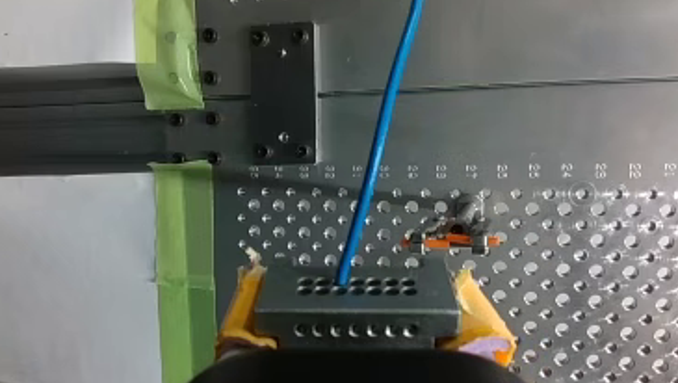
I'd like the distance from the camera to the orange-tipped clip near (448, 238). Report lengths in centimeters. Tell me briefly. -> About 22.8 centimeters from the camera.
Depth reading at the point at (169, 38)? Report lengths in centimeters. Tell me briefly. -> Around 42.8 centimeters.
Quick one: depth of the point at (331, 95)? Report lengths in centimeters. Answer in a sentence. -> I'd estimate 40.2 centimeters.
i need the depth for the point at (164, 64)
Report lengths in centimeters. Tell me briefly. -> Roughly 43.0 centimeters from the viewpoint.
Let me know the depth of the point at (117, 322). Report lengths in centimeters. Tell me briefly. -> 46.5 centimeters, roughly.
